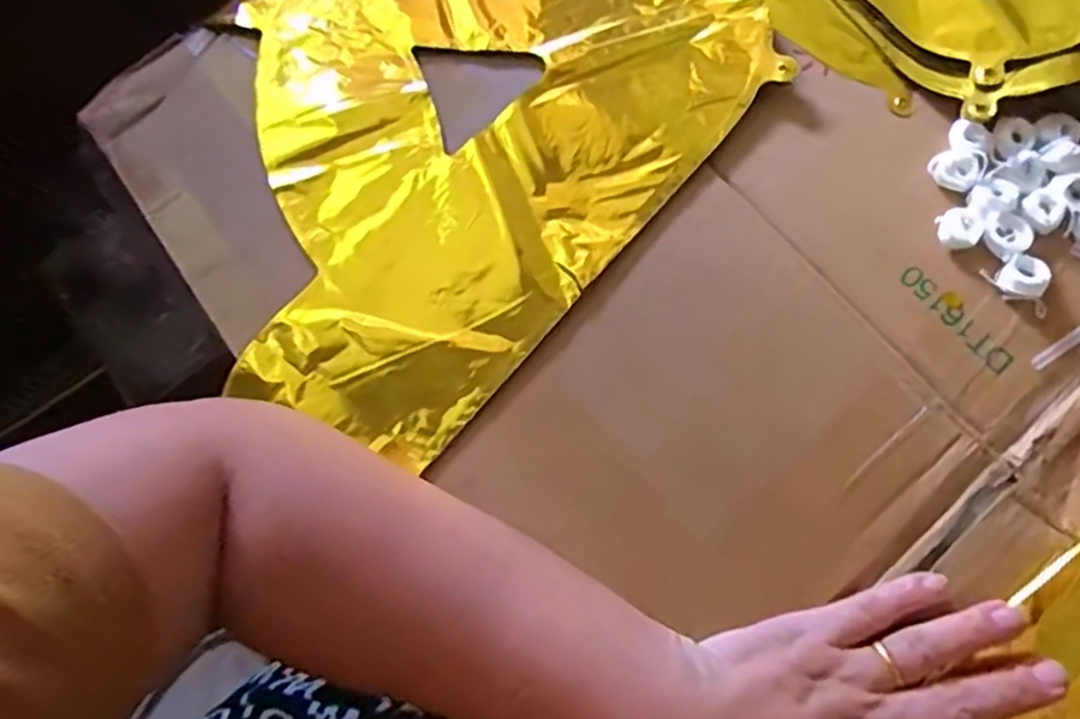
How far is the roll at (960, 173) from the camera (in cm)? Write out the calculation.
Edges: (927, 167), (986, 167)
Actual size ≈ 3.0 cm
Size in pixels = 986 - 927 = 59 px
Focal length ≈ 730 px
Distance = focal length * actual size / size in pixels = 730 * 3.0 / 59 = 37.1 cm
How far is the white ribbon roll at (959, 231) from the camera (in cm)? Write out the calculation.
Edges: (936, 227), (984, 227)
Actual size ≈ 2.4 cm
Size in pixels = 984 - 936 = 48 px
Distance = focal length * actual size / size in pixels = 730 * 2.4 / 48 = 36.5 cm
